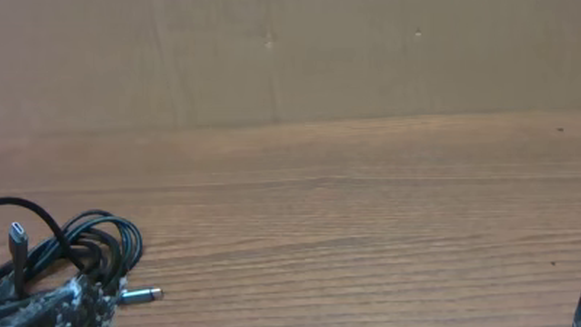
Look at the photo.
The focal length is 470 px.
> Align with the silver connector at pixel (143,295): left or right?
Left
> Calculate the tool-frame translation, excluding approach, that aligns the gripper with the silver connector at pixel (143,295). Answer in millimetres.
Left 161 mm / down 197 mm
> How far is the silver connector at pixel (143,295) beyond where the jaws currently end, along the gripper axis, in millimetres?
208 mm
